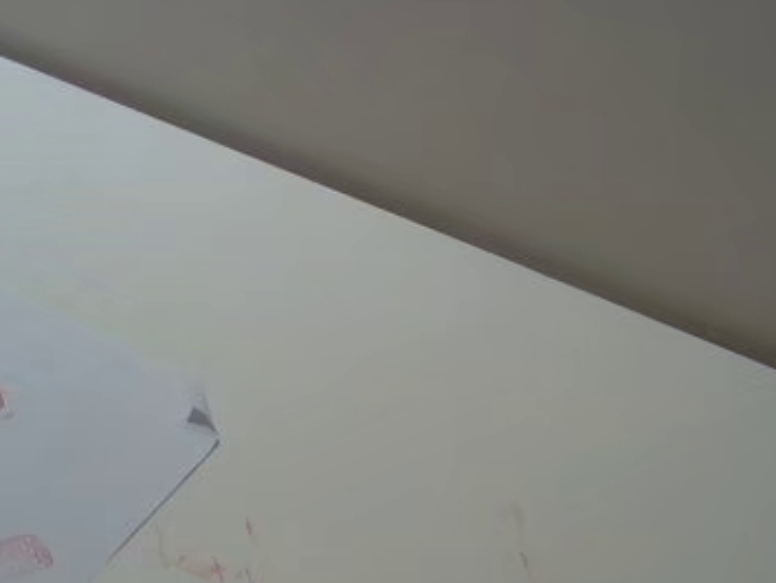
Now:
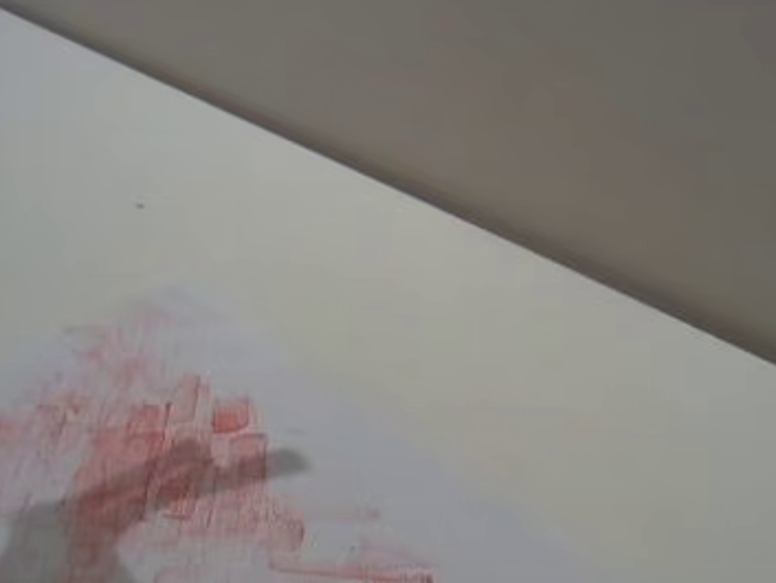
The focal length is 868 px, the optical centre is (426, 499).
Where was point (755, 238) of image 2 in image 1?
[162, 16]
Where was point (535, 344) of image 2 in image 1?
out of view
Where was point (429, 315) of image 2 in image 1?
out of view
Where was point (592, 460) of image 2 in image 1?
[0, 211]
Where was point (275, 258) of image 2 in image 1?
out of view
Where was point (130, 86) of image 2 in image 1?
out of view
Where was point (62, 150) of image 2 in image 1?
out of view
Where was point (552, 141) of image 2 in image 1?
out of view
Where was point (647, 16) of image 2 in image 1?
out of view
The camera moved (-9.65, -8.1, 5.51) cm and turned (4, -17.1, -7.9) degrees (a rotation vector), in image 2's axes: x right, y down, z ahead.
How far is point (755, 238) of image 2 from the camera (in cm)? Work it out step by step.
In image 1: (162, 16)
Lens distortion: small
With the camera's turn undone = (162, 16) rotated by (-4, 17.1, 7.9) degrees = (492, 95)
Disparity in x = 492 - 755 = -263 px
Pixels from centre = 492 - 426 = 66 px
Depth = (focal length · move right - pixels from centre · move ahead) / disparity = (868 · (-9.65) - 66 · 5.51) / (-263) = (-8376.2 - 363.66) / (-263) = -8739.86 / (-263) = 33.2 cm
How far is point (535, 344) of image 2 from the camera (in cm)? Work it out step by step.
In image 1: out of view, so can't triangulate
Estimated depth ≈ 32.8 cm
